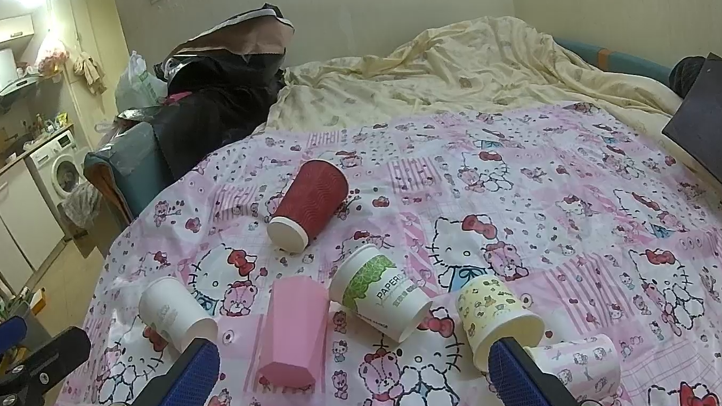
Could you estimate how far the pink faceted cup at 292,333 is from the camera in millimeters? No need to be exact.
282
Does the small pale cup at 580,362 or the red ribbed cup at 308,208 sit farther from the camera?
red ribbed cup
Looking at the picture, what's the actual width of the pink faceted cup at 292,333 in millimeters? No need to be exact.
60
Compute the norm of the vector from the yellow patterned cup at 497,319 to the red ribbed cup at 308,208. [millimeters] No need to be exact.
291
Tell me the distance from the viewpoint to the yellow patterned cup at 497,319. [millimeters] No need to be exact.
240
